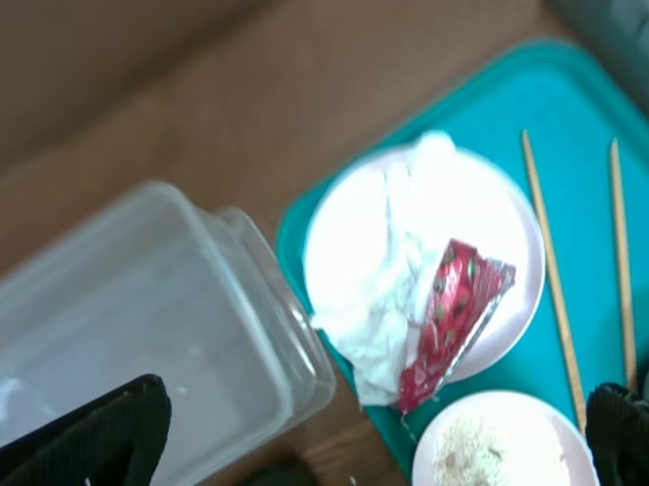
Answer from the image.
Would you disagree or agree with calling it a mistake to say the red wrapper is left of the gripper from the camera's view?
Answer:
agree
Which sideways direction, right or left, would bring the gripper nearer to the red wrapper as the camera sees it?
Answer:
right
